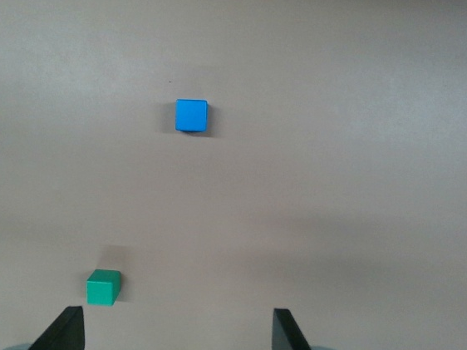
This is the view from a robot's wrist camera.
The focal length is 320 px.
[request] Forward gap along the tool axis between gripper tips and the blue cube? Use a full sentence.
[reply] The forward distance from the fingertips along the approach axis to the blue cube is 378 mm.
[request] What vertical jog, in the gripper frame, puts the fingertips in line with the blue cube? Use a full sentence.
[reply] To line the gripper up with the blue cube in its own frame, it must move 153 mm up.
